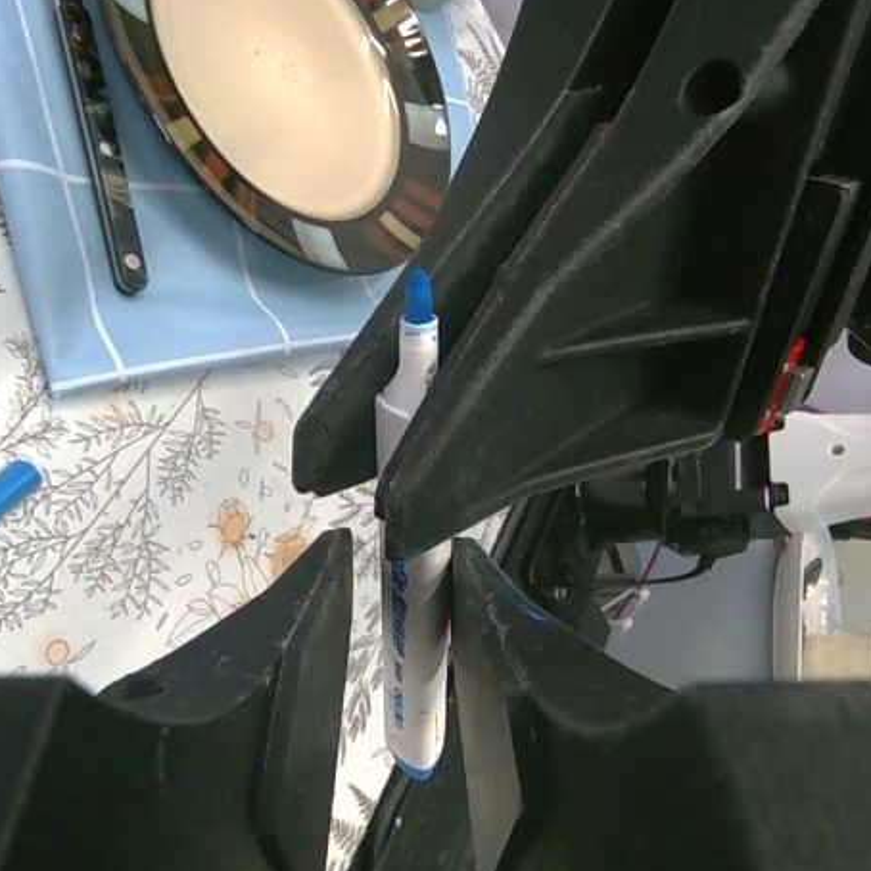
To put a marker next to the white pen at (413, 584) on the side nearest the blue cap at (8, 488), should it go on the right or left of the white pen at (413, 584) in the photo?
Left
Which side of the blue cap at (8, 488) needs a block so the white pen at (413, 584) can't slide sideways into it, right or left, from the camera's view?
Right
